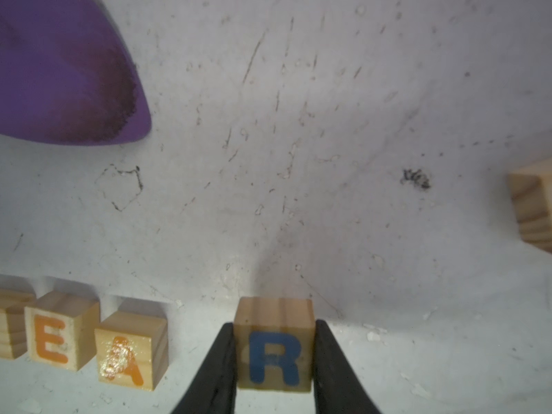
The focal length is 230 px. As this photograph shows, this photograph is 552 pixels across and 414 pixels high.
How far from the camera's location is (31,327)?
11.9 centimetres

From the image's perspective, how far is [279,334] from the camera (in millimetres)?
83

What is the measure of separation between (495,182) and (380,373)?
97mm

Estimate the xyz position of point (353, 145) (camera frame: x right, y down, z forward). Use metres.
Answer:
(0.033, -0.025, 0.100)

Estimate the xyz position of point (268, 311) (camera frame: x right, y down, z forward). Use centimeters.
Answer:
(-0.3, 3.8, 9.1)

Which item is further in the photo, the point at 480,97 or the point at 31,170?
the point at 31,170

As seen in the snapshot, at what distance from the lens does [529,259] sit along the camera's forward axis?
0.101 metres

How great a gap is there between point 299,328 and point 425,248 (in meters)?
0.066

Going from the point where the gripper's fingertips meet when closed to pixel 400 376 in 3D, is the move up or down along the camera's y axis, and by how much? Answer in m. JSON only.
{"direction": "down", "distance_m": 0.029}

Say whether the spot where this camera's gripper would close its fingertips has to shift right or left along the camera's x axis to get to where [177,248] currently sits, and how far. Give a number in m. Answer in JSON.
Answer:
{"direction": "left", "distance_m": 0.049}

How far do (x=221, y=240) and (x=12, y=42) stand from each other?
0.358ft

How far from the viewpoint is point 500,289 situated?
10.4 cm

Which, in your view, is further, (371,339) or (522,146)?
(371,339)

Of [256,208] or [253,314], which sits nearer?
[253,314]

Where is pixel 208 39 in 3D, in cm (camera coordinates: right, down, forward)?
(-2.9, -6.7, 9.8)

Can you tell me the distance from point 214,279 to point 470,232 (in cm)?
11.9

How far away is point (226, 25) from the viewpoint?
0.097 m

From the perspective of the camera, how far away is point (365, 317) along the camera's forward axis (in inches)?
4.46

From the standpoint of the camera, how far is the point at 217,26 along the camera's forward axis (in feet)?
0.319

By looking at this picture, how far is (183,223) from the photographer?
0.377 feet

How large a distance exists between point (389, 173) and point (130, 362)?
151 millimetres

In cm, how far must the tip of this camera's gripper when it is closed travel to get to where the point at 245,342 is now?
1.6

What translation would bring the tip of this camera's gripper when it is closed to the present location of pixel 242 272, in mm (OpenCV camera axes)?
(-16, -19, 20)

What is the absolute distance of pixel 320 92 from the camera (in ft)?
0.320

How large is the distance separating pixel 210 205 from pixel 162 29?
0.246 ft
